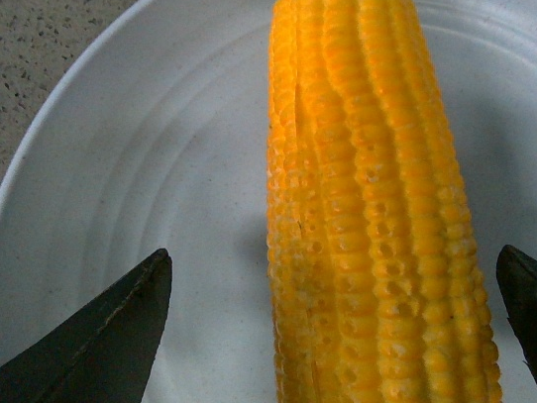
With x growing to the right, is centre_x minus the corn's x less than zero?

Yes.

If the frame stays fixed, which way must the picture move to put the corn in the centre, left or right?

Left.

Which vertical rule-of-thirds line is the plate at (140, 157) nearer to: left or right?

Left.

